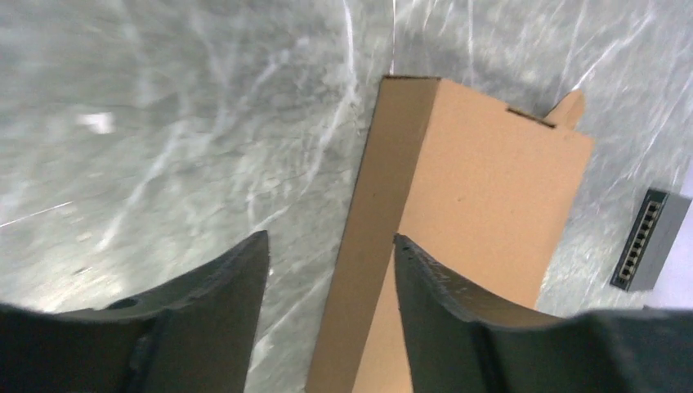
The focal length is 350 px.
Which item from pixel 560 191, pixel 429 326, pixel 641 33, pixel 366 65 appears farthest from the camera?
pixel 641 33

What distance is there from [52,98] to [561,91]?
406 mm

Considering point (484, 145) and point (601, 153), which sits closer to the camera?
point (484, 145)

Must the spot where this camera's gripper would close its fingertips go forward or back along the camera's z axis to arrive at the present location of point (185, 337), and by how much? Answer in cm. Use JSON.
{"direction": "back", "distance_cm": 7.4}

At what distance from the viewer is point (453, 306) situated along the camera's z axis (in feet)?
0.250

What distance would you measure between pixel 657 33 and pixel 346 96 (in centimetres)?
41.9

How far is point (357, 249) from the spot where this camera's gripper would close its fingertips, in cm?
10.2

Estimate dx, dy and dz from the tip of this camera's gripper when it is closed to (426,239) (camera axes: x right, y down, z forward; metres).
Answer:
(0.058, 0.009, 0.077)

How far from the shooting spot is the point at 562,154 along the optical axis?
0.271 meters

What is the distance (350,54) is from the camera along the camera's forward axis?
231 millimetres

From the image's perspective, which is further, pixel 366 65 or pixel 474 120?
pixel 366 65

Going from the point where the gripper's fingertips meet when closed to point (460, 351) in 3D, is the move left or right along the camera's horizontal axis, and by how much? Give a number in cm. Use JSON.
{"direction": "right", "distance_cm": 2.9}

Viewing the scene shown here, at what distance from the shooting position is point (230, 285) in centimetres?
10.2

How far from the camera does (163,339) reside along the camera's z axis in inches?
2.59

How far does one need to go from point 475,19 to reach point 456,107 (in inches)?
4.47

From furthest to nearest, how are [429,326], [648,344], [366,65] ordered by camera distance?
[366,65]
[429,326]
[648,344]

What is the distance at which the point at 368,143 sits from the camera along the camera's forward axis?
9.88 inches

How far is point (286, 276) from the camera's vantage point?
25.6 cm

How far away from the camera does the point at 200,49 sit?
0.189 metres

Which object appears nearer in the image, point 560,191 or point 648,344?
point 648,344

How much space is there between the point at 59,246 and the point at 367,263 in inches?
6.85

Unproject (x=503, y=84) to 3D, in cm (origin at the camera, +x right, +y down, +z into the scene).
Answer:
(13.9, -10.0, 30.8)

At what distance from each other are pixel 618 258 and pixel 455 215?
46.9 cm

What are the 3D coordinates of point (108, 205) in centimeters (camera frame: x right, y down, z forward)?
(-12.8, 0.3, 18.8)

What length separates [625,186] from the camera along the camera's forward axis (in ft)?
1.574

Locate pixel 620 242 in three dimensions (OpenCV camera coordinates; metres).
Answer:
(0.415, 0.066, 0.526)

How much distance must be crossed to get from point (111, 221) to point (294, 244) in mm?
112
